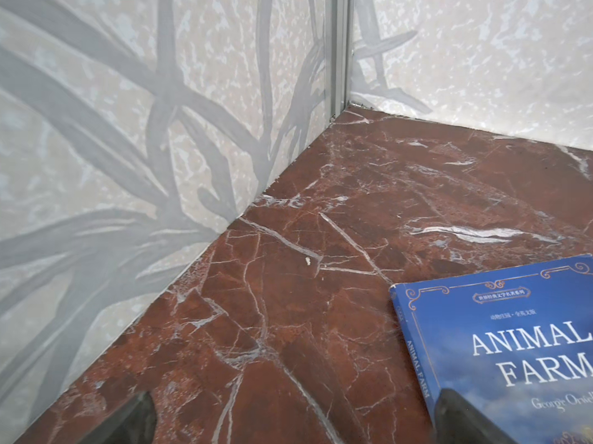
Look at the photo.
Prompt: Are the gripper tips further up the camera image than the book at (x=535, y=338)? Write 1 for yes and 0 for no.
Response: 0

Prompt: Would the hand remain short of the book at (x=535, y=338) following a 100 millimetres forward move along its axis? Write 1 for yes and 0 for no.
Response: 0

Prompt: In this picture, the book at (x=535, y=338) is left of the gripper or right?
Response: Right

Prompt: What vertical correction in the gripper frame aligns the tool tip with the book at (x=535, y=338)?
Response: Down by 47 millimetres

